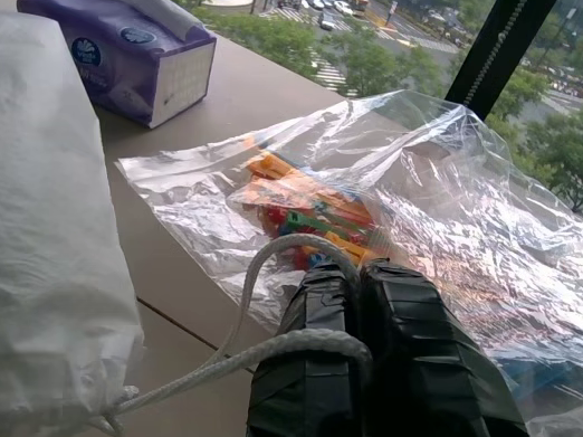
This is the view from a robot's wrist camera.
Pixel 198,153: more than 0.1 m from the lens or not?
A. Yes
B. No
A

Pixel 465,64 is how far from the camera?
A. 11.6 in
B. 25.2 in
B

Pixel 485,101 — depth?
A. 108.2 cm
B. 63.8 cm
B

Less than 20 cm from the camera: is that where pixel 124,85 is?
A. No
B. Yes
A

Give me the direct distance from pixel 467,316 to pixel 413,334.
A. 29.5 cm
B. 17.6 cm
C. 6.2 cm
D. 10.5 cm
B

